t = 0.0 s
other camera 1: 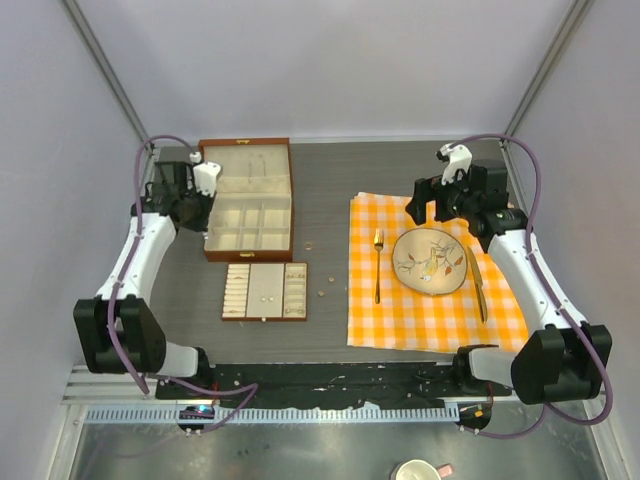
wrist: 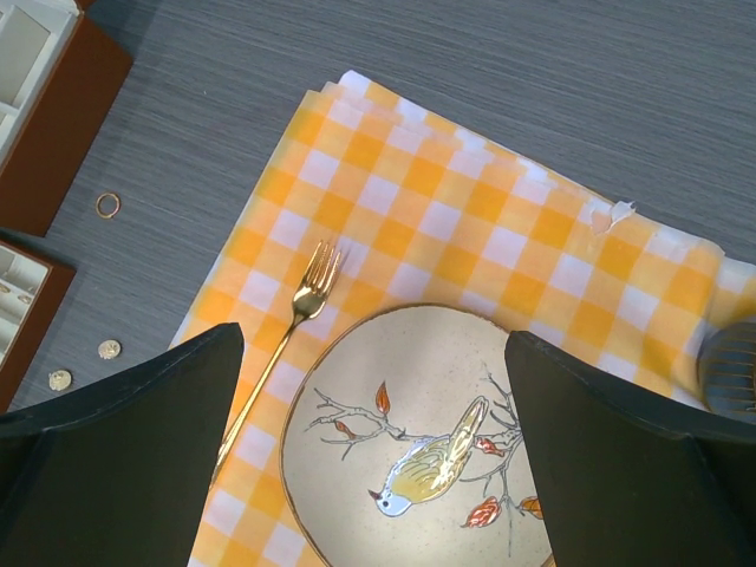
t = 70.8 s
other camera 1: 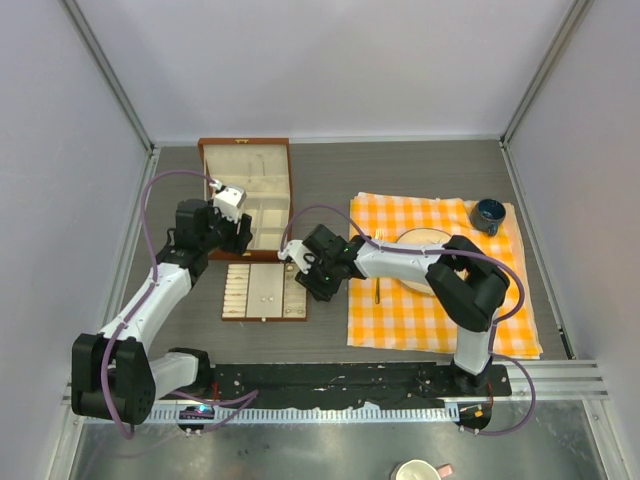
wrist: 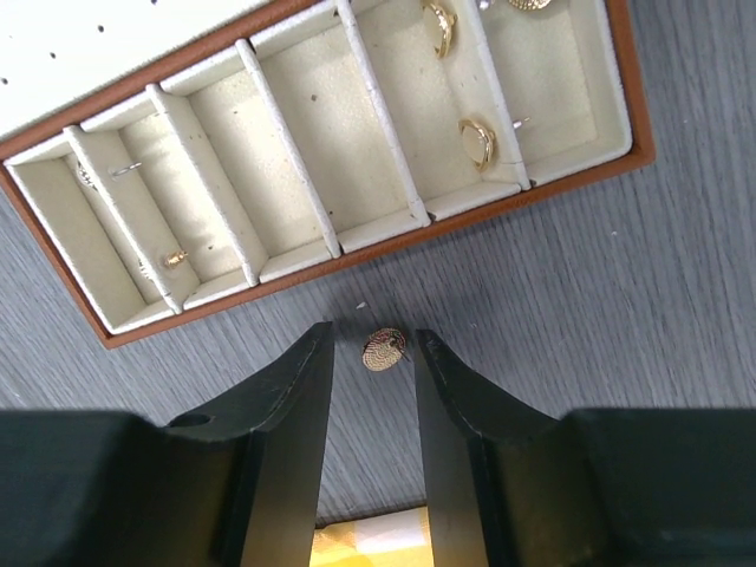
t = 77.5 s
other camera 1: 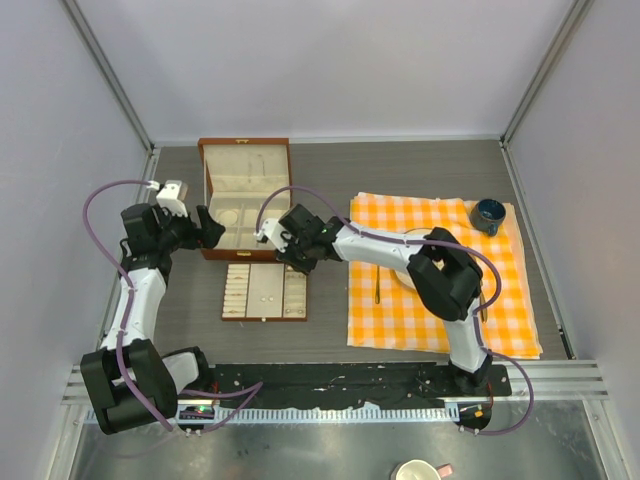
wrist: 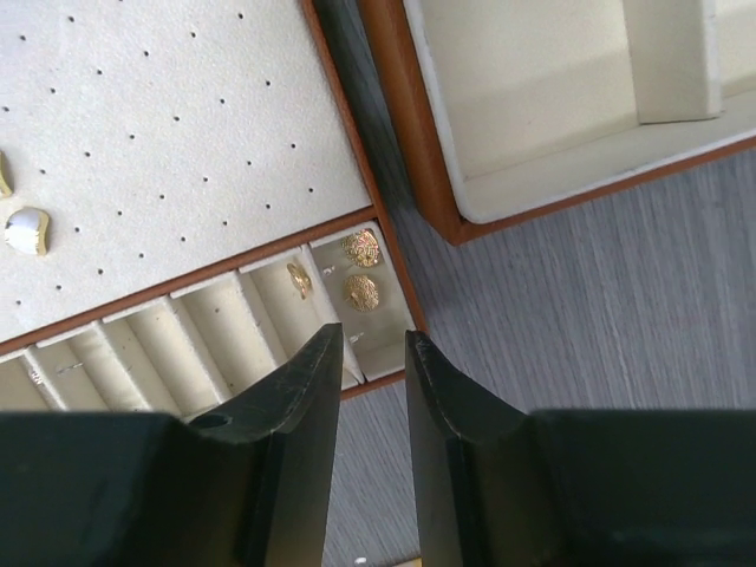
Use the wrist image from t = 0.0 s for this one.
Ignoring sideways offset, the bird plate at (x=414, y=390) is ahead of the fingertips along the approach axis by 67mm.
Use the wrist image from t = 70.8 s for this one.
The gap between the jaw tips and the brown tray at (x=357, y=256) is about 41mm.
